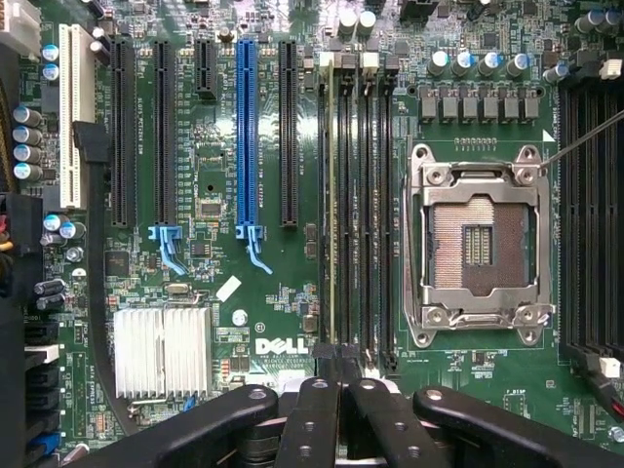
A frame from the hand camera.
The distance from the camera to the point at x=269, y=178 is 0.194 metres.
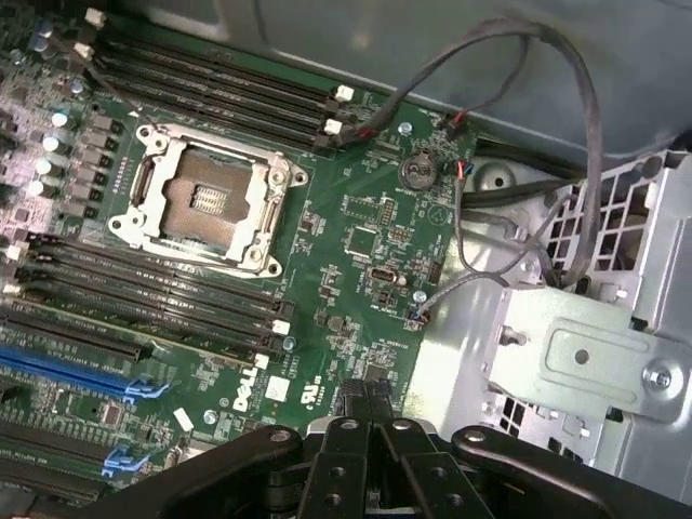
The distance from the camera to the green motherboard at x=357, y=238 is 0.254 metres.
